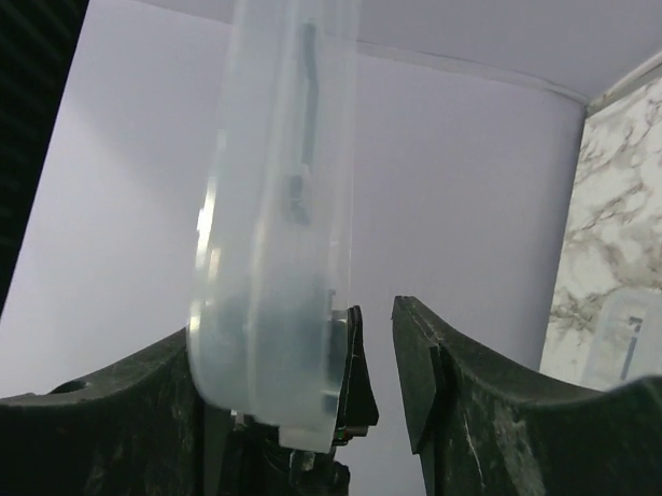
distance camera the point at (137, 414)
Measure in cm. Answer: 7
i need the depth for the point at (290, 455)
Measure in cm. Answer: 29
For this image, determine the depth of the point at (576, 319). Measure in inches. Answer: 25
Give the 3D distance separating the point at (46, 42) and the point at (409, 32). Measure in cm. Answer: 276
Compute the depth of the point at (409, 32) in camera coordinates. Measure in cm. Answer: 71
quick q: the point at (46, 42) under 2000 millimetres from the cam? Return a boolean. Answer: False
